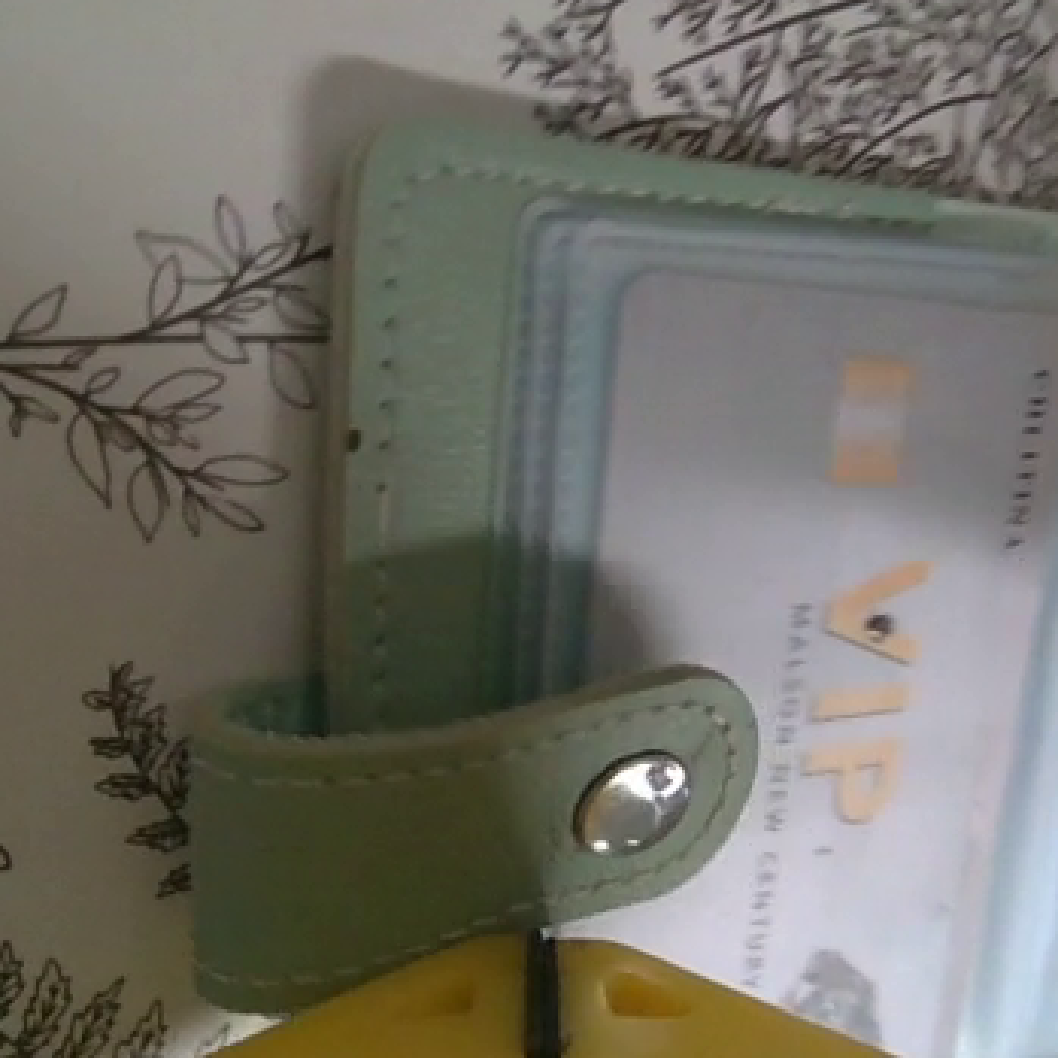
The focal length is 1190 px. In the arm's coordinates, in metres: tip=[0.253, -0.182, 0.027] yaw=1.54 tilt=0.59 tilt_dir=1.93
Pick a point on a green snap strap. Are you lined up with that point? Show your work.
Green snap strap: at (419, 850)
Going straight down, the gripper lands at: (455, 913)
Offset right in the picture ≈ -0.009 m
Offset up in the picture ≈ 0.015 m
Picture right, in the arm's axes = (cos(yaw), sin(yaw)) = (cos(1.54), sin(1.54)) = (0.031, 1.000)
Picture up, in the arm's axes = (-sin(yaw), cos(yaw)) = (-1.000, 0.031)
Move = offset right × picture right + offset up × picture up = -0.009 × (0.031, 1.000) + 0.015 × (-1.000, 0.031) = (-0.015, -0.009) m
Goal = tip + move = (0.253, -0.182) + (-0.015, -0.009) = (0.238, -0.191) m
Distance to move = √((-0.015)² + (-0.009)²) = 0.017 m
Lined up (within 0.02 m)? 0.017 < 0.02, so yes
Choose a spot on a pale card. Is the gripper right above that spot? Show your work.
Pale card: at (844, 622)
Going straight down, the gripper lands at: (455, 913)
Offset right in the picture ≈ 0.037 m
Offset up in the picture ≈ 0.023 m
Picture right, in the arm's axes = (cos(yaw), sin(yaw)) = (cos(1.54), sin(1.54)) = (0.031, 1.000)
Picture up, in the arm's axes = (-sin(yaw), cos(yaw)) = (-1.000, 0.031)
Move = offset right × picture right + offset up × picture up = 0.037 × (0.031, 1.000) + 0.023 × (-1.000, 0.031) = (-0.022, 0.038) m
Goal = tip + move = (0.253, -0.182) + (-0.022, 0.038) = (0.231, -0.144) m
Distance to move = √((-0.022)² + 0.038²) = 0.044 m
Lined up (within 0.02 m)? 0.044 ≥ 0.02, so no
